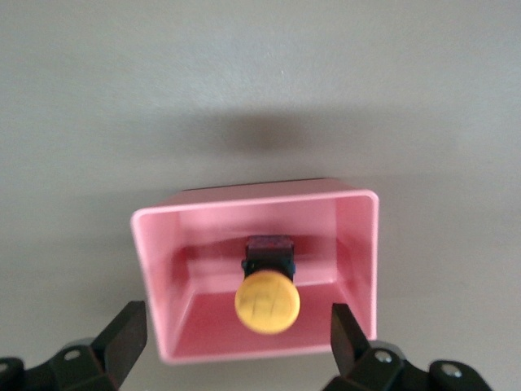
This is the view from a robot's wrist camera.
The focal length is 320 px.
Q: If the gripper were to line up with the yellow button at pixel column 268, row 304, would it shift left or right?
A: right
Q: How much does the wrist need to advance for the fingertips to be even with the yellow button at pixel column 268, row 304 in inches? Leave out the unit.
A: 0.9
